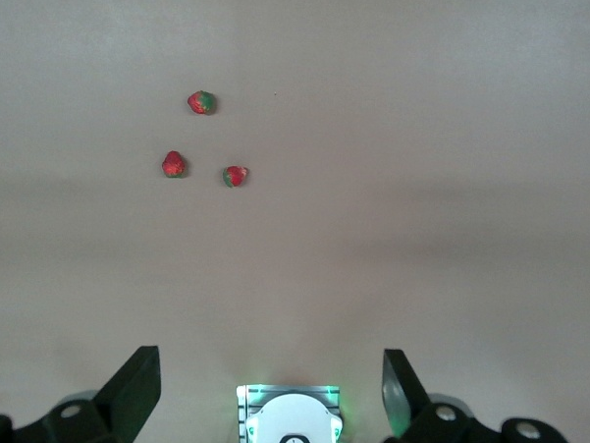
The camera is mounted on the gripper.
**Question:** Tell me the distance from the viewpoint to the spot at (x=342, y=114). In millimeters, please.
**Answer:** approximately 561 mm

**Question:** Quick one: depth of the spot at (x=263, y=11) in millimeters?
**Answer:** approximately 514 mm

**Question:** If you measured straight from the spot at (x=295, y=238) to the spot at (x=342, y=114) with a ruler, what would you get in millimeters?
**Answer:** approximately 210 mm

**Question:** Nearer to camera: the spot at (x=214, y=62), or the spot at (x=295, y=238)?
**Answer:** the spot at (x=214, y=62)

